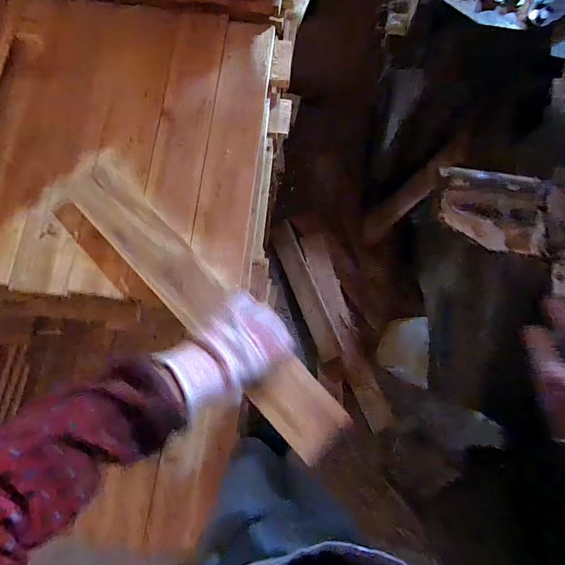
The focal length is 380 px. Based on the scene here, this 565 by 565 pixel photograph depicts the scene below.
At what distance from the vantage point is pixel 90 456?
0.324 m

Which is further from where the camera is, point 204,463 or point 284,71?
point 204,463

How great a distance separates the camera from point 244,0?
626 millimetres

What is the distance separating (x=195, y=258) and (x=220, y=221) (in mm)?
76

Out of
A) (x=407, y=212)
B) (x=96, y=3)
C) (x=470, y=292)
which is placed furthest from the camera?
(x=407, y=212)

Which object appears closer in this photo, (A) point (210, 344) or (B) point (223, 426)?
(A) point (210, 344)

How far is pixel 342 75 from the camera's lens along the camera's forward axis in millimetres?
1267

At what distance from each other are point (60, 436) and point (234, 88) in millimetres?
544

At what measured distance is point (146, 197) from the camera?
1.848 feet

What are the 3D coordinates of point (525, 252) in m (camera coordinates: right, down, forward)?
(0.342, -0.042, 0.530)

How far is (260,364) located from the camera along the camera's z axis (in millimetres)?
453

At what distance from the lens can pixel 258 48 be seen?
628 millimetres

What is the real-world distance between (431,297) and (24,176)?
0.895 metres

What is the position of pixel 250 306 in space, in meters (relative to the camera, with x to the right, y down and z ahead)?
(-0.041, 0.031, 0.492)

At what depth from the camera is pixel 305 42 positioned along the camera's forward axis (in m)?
1.404

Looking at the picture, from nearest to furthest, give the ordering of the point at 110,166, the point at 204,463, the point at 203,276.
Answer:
1. the point at 203,276
2. the point at 110,166
3. the point at 204,463

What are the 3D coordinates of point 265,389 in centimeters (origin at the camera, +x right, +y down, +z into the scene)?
(-2.3, 13.9, 49.1)

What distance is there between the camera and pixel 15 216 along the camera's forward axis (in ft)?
1.837

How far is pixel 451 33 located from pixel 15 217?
0.862 meters

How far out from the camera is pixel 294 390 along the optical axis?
0.492 m

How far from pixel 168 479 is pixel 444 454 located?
2.813 ft

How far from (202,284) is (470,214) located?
1.281ft

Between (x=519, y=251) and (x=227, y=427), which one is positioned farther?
(x=227, y=427)
